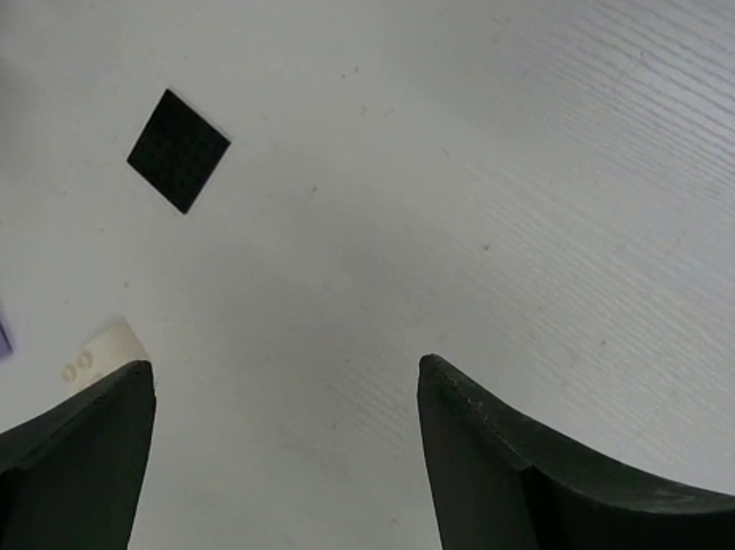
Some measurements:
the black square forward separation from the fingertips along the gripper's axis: 7.6 inches
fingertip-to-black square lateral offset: Left: 2.5 inches
